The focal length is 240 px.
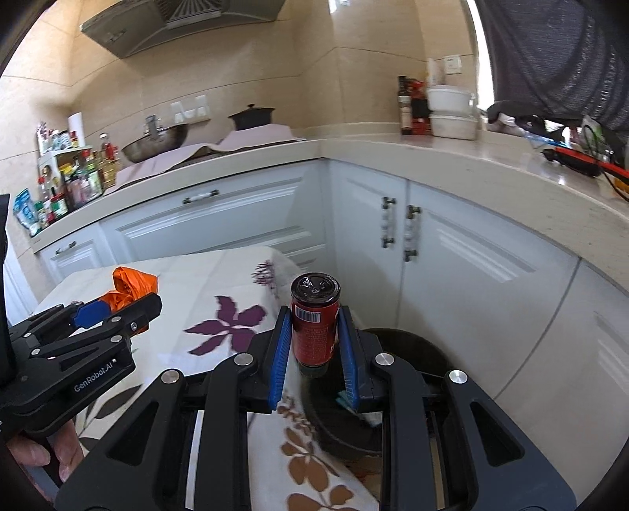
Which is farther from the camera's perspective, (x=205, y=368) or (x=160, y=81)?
(x=160, y=81)

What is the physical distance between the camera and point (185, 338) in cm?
27.4

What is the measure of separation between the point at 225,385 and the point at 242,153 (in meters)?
0.698

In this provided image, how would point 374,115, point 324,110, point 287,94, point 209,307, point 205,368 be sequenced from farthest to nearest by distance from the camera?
1. point 287,94
2. point 324,110
3. point 374,115
4. point 209,307
5. point 205,368

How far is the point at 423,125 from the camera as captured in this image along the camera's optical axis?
76.0 centimetres

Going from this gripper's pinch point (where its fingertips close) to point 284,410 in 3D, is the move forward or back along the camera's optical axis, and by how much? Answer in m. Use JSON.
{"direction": "forward", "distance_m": 0.132}

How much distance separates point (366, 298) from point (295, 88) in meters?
1.106

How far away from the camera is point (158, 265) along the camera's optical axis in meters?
0.468

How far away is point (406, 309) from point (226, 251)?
43.6 cm

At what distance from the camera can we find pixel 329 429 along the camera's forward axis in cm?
37.9

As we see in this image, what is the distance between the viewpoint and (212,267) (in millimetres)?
434

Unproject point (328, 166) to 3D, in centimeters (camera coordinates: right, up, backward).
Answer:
(4.2, 29.1, -77.0)

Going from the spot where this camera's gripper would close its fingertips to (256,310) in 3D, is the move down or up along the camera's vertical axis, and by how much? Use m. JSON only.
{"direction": "down", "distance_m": 0.041}

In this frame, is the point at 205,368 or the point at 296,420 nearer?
the point at 205,368

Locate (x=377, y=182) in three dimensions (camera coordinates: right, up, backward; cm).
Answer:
(14.1, 16.1, -52.6)

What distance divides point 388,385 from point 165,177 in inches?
29.55

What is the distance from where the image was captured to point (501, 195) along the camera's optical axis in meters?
0.220

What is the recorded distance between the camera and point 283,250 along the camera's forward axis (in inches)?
33.72

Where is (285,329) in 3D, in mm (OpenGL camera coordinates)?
(-13, -33, -102)

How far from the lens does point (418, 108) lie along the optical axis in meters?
0.721

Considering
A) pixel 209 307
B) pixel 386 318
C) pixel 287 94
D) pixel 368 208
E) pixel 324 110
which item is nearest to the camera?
pixel 209 307

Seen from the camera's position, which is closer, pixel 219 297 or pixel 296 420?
pixel 296 420

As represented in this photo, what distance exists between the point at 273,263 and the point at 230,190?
14.65 inches

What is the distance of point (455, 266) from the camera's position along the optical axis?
0.367m

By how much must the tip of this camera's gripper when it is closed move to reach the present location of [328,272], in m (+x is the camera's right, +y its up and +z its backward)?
(0.051, -0.039, -0.841)

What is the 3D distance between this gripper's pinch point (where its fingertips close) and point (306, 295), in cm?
2.8

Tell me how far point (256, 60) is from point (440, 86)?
919 mm
